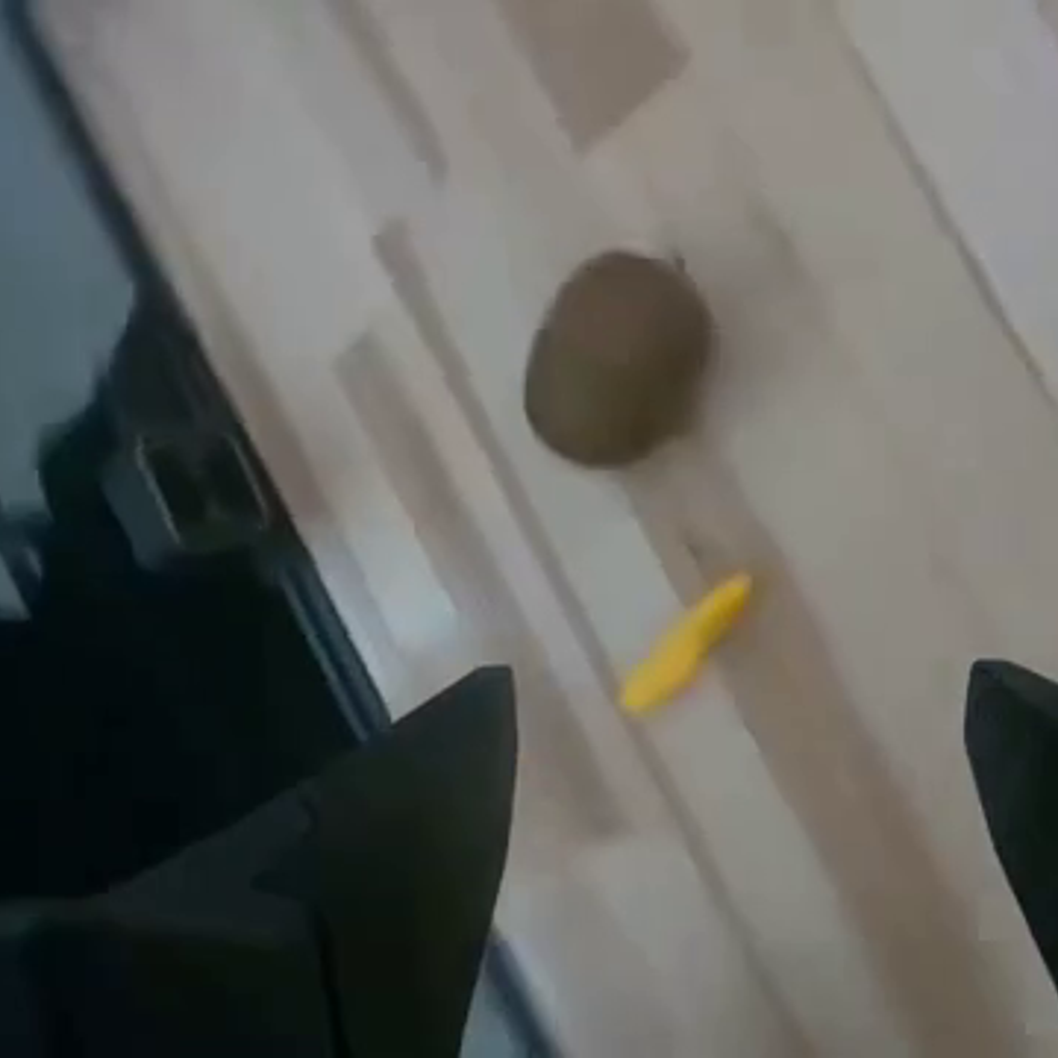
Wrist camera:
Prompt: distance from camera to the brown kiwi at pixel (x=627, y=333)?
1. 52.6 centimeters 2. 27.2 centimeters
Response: 2.

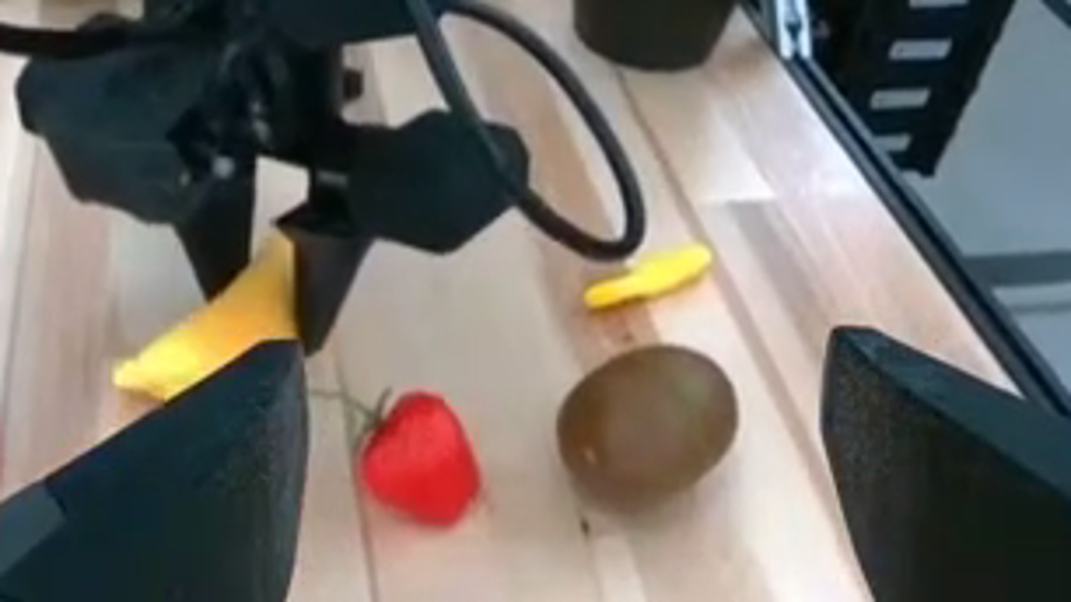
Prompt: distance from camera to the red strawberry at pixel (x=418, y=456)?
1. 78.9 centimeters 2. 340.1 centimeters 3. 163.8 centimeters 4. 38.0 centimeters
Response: 4.

